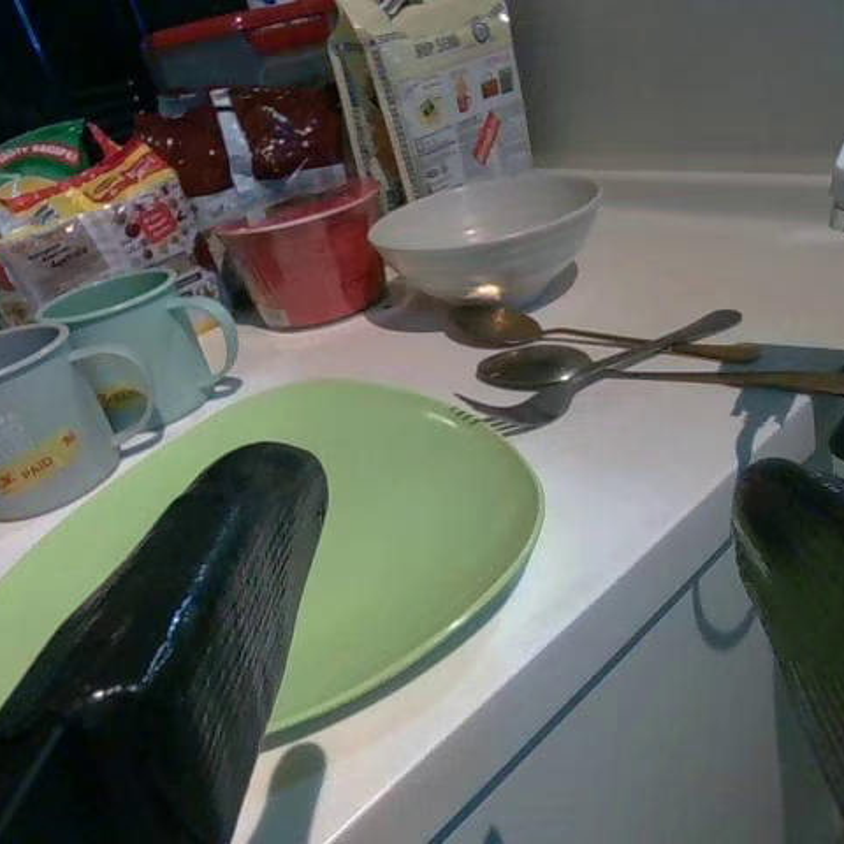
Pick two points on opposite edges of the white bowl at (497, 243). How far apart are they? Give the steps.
True span ≈ 12.6 cm
Edges: (391, 265), (589, 225)
Apparent span = sqrt((589 - 391)^2 + (265 - 225)^2) = 202 px
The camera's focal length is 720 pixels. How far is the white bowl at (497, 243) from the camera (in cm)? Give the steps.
Depth = focal length * true span / apparent span = 720 * 12.6 / 202 = 44.9 cm
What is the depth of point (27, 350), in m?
0.386
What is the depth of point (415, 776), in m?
0.206
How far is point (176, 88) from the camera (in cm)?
60.7
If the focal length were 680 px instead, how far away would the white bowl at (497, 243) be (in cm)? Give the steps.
Depth = focal length * true span / apparent span = 680 * 12.6 / 202 = 42.4 cm
